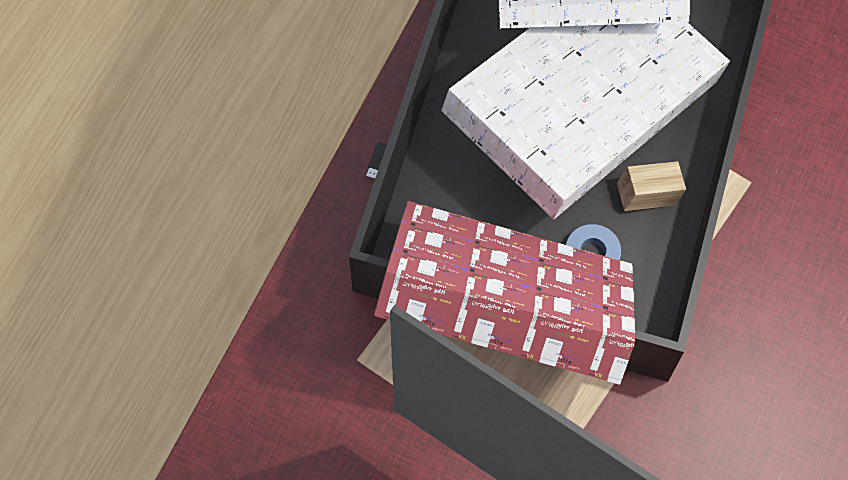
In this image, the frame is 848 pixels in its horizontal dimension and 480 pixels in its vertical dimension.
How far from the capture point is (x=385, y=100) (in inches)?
79.89

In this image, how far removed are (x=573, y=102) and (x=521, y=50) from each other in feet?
0.30

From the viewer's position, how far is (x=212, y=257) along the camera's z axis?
109.08 inches

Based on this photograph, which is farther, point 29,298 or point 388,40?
point 388,40

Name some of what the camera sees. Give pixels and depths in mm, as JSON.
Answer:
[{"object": "block", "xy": [651, 186], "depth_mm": 1924}, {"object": "USB stick", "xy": [376, 160], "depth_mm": 1989}]

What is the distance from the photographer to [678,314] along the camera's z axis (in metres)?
1.90

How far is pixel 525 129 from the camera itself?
1.86 metres

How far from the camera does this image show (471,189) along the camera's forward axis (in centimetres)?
198.0

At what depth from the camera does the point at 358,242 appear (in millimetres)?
1827

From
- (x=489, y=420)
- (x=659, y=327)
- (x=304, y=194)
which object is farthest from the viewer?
(x=304, y=194)

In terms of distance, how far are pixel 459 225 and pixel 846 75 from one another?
1.881ft

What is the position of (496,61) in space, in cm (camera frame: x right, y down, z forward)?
(8.8, -21.6, 189.4)

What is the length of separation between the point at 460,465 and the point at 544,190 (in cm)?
34.0

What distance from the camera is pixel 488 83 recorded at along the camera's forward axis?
187.8 cm

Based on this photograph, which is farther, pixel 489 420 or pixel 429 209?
pixel 429 209

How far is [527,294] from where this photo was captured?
175.2cm

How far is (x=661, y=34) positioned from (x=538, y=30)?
15.9cm

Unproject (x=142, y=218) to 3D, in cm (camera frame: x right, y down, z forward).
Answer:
(-50.3, -3.8, 279.7)
